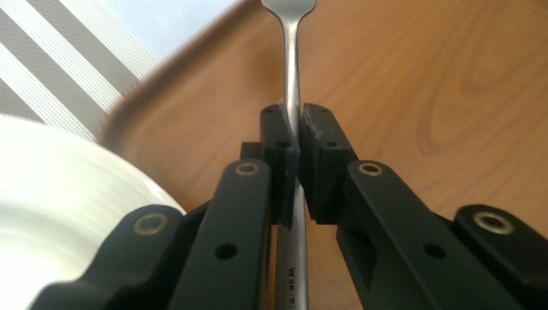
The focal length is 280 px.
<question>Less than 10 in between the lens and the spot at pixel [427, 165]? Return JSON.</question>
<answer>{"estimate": true}</answer>
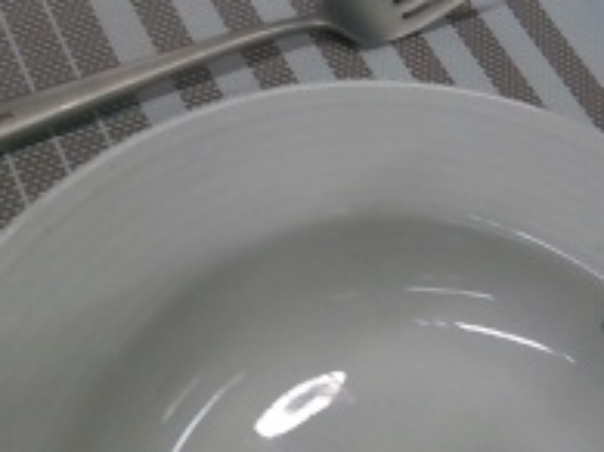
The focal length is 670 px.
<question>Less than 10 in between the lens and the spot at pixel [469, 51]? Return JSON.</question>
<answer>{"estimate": true}</answer>
